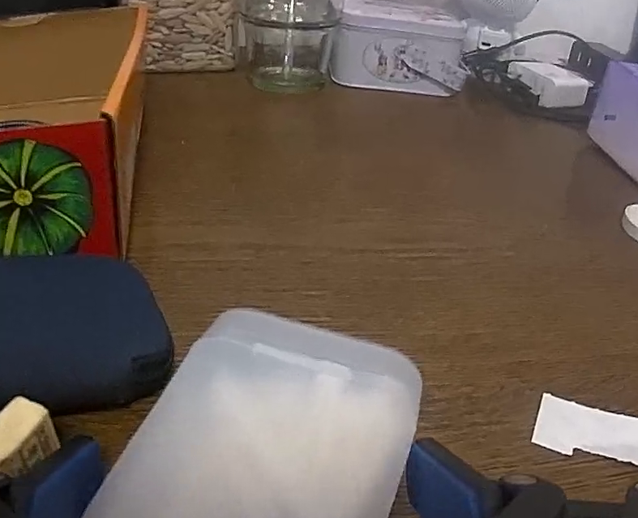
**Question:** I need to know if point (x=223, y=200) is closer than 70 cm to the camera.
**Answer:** yes

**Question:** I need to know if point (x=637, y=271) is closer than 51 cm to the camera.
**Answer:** yes

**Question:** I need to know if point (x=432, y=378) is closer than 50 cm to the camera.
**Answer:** yes

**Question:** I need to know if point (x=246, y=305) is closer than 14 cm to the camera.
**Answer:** no

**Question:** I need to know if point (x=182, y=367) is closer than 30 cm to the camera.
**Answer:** yes

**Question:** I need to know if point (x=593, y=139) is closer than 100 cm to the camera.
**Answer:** yes

